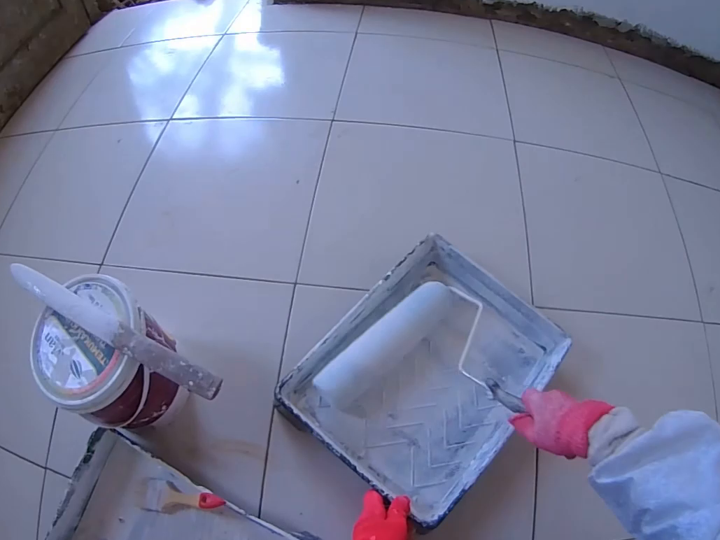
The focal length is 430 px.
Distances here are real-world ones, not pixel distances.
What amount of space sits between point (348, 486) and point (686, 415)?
451 millimetres

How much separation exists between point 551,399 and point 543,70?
0.971 meters

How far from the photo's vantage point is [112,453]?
550 millimetres

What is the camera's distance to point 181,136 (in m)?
0.892

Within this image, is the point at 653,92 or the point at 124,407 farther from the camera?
the point at 653,92

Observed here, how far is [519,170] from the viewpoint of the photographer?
2.746 ft

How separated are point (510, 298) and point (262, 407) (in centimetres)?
41.0

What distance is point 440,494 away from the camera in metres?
0.511

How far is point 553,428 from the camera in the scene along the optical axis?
39.8cm

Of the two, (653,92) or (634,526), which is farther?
(653,92)

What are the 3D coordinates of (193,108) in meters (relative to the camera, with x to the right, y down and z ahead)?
(-1.118, -1.082, 2.599)

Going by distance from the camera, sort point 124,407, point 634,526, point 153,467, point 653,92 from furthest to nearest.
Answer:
point 653,92 → point 153,467 → point 124,407 → point 634,526

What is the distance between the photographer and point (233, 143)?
878 mm

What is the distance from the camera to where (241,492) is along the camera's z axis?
548 mm

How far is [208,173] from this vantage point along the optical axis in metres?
0.832

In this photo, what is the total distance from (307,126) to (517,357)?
2.048 ft

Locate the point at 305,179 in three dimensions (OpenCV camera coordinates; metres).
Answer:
(-0.104, -0.174, 0.817)

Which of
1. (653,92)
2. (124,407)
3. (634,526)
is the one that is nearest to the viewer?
(634,526)

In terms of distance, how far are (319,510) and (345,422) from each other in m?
0.139

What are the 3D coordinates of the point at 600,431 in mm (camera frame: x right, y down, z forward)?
(230, 155, 349)

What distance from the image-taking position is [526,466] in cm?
56.4

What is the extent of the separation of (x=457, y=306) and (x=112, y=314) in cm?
49.6
